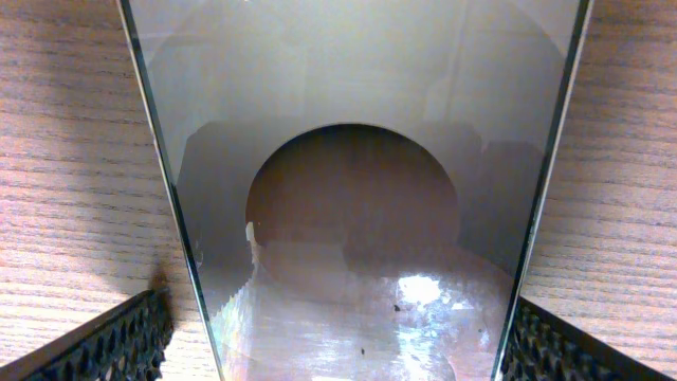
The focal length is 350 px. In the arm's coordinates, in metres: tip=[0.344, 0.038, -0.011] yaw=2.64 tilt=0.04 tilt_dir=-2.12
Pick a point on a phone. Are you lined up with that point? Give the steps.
Phone: at (349, 213)
Spot straight below the gripper: (338, 308)
Error right in the picture ≈ 0.003 m
Error up in the picture ≈ 0.030 m
Picture right, in the arm's axes = (cos(yaw), sin(yaw)) = (cos(2.64), sin(2.64)) = (-0.877, 0.481)
Picture up, in the arm's axes = (-sin(yaw), cos(yaw)) = (-0.481, -0.877)
Move = error right · picture right + error up · picture up = 0.003 · (-0.877, 0.481) + 0.030 · (-0.481, -0.877) = (-0.017, -0.025) m
Goal = tip + move = (0.344, 0.038) + (-0.017, -0.025) = (0.327, 0.013) m
Distance to move = √((-0.017)² + (-0.025)²) = 0.030 m
Lined up (within 0.02 m)? 0.030 ≥ 0.02, so no
